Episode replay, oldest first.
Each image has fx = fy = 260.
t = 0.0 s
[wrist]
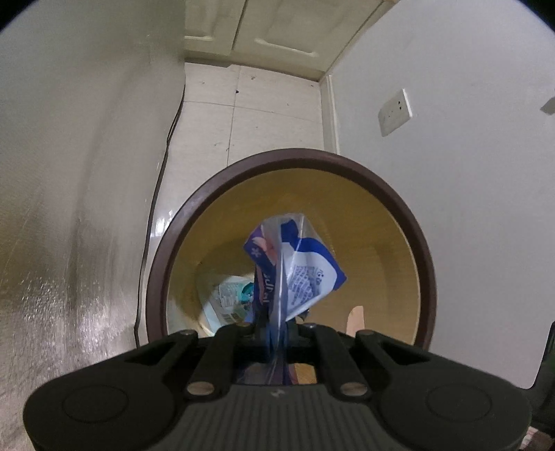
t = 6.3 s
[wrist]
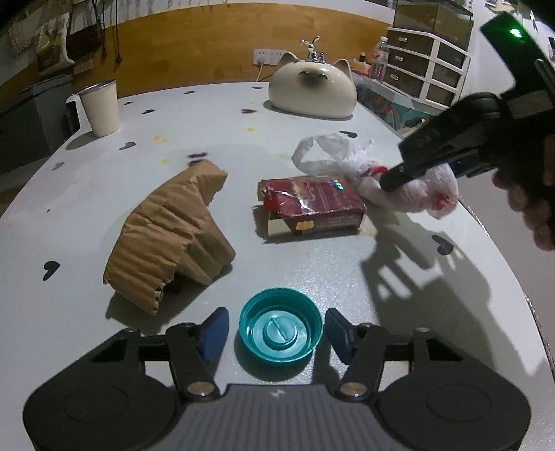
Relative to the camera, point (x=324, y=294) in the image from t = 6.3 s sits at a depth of nineteen centimetres.
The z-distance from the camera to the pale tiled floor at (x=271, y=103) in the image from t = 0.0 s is seventy-seven centimetres.
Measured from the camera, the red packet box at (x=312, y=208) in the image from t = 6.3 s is twenty-two centimetres away.
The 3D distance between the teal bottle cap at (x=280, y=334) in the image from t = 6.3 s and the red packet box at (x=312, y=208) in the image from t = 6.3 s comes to eleven centimetres.
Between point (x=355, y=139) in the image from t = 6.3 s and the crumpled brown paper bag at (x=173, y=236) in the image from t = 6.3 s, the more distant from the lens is point (x=355, y=139) in the image from t = 6.3 s.
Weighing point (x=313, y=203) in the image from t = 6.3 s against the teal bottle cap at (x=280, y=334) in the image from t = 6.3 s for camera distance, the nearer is the teal bottle cap at (x=280, y=334) in the image from t = 6.3 s.
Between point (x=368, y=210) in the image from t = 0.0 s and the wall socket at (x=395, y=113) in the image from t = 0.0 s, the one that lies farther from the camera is the wall socket at (x=395, y=113) in the image from t = 0.0 s.
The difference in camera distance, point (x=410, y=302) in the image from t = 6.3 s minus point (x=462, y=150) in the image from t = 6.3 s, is six centimetres.
